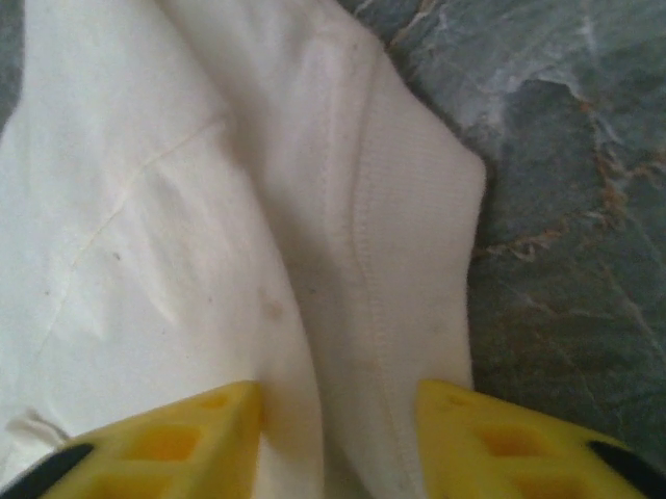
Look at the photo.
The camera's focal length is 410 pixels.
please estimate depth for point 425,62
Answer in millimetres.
That's 76 mm.
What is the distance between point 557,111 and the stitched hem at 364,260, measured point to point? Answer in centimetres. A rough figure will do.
Around 4 cm.
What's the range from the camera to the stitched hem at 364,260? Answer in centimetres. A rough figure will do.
It's roughly 8 cm from the lens.
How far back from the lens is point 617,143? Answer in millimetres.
Close to 65 mm.
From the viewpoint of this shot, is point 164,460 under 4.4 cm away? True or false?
false
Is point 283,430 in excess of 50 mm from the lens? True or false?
true
